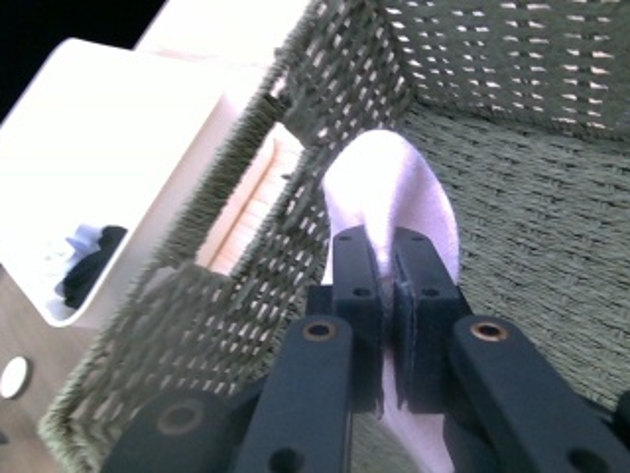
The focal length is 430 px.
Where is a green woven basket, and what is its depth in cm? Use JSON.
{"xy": [571, 103], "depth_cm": 22.0}
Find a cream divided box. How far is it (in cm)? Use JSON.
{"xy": [95, 158], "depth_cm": 42.5}
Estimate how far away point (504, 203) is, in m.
0.24
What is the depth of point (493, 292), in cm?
22.3
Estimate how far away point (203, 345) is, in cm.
22.1
